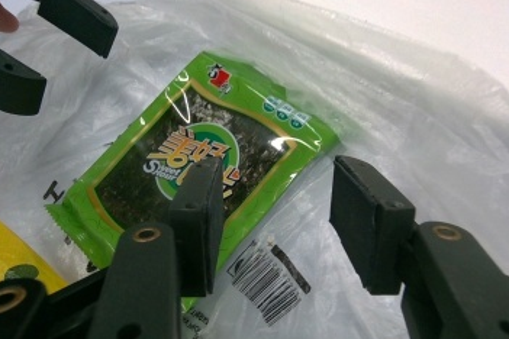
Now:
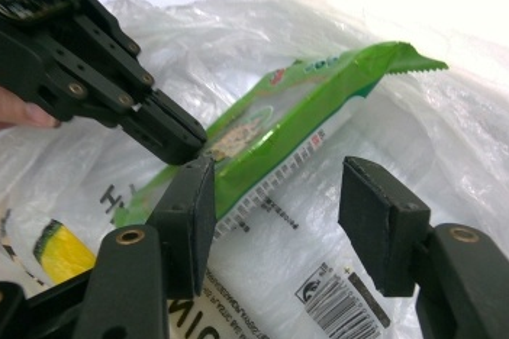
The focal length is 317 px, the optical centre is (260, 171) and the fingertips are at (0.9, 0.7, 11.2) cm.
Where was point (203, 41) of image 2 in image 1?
[145, 38]
